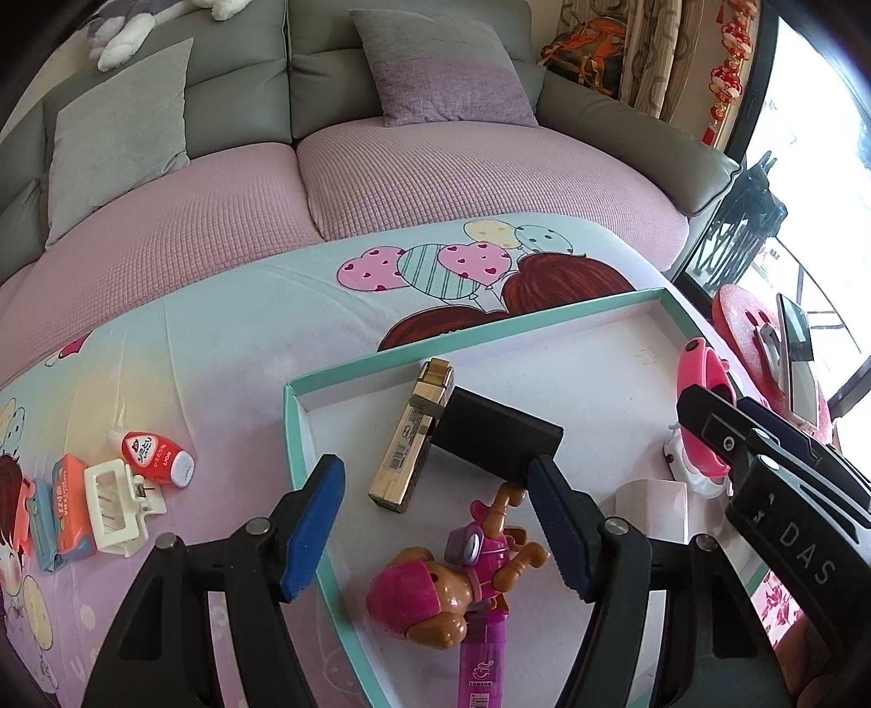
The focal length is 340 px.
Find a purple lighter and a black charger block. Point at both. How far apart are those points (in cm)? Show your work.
Purple lighter: at (482, 648), depth ≈ 10.4 cm
Black charger block: at (498, 439), depth ≈ 13.3 cm
Difference in the image plane ≈ 8.8 cm
Depth difference = 13.3 − 10.4 = 2.9 cm
Total distance = √(difference in the image plane² + depth difference²) = √(8.8² + 2.9²) = 9.3 cm
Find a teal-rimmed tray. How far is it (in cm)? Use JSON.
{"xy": [297, 431], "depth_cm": 15.1}
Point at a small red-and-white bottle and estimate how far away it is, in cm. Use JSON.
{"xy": [155, 452], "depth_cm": 13.7}
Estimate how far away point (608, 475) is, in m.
0.17
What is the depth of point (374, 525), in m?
0.15
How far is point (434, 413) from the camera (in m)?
0.16
